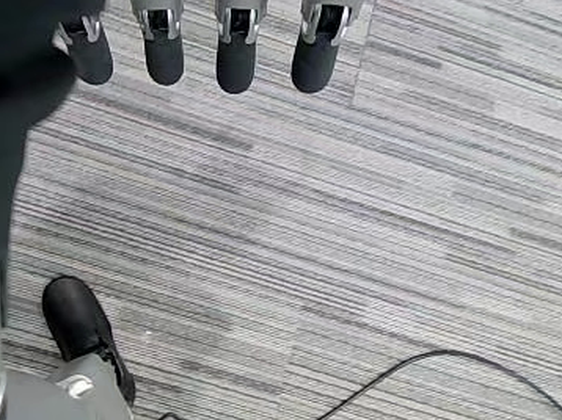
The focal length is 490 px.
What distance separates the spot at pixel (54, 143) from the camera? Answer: Around 62.9 centimetres.
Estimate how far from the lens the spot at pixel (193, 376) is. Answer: Estimated at 62.6 centimetres.
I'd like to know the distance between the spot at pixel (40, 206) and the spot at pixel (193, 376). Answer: My estimate is 29.9 centimetres.
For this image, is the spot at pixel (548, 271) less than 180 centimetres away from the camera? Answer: Yes
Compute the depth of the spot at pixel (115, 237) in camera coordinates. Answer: 62.9 centimetres or so.
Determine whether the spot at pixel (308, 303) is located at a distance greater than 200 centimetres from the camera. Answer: No
